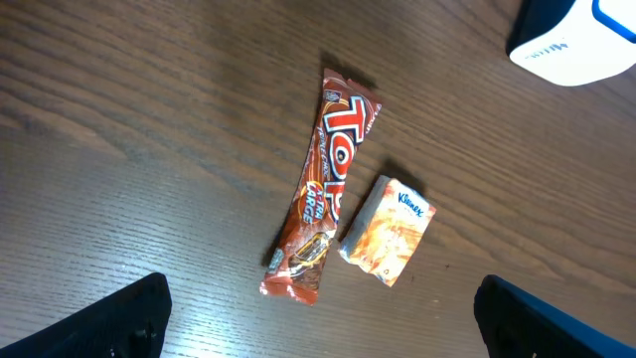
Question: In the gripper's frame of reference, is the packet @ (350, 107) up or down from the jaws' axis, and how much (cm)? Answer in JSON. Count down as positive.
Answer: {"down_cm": -1.8}

